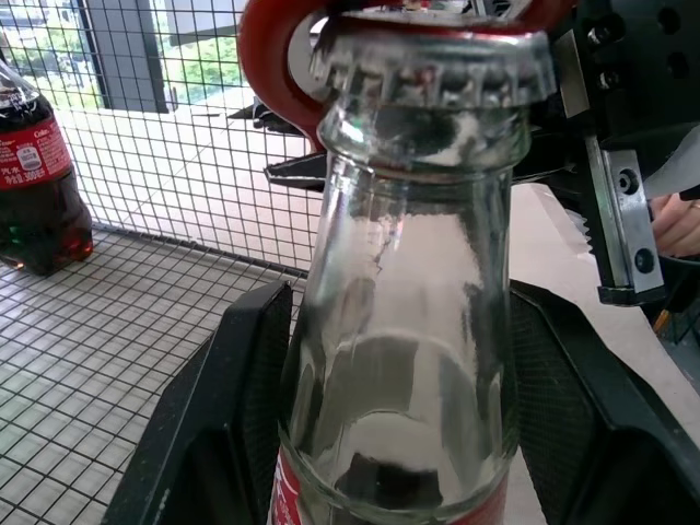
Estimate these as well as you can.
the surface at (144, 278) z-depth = 11.8 inches
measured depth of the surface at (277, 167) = 4.7 inches
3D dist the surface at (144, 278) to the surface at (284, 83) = 10.6 inches
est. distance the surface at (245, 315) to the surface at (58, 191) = 10.6 inches
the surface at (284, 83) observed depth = 2.7 inches
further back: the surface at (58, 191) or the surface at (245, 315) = the surface at (58, 191)
